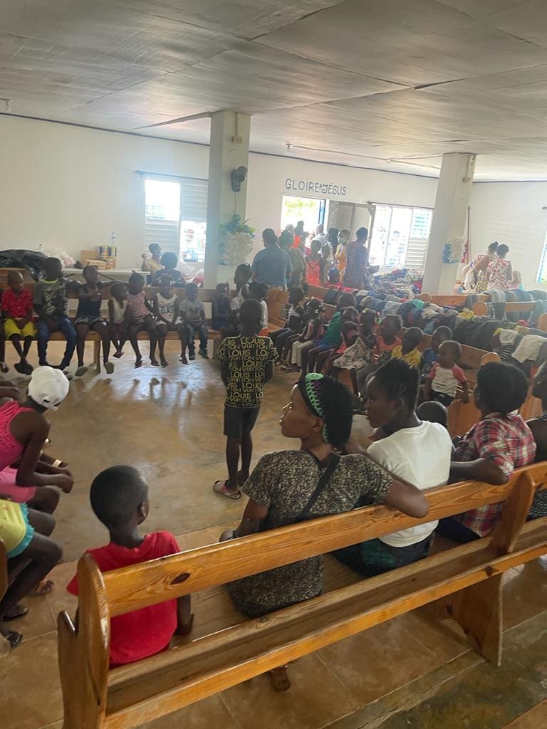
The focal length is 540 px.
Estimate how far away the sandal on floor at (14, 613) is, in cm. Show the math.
Endpoints: (2, 620), (26, 607)
Real size ~ 12.2 cm
Size in the image = sqrt((26 - 2)**2 + (620 - 607)**2) = 27 px
Distance = focal length * real size / size in the image = 540 * 12.2 / 27 = 244.0 cm
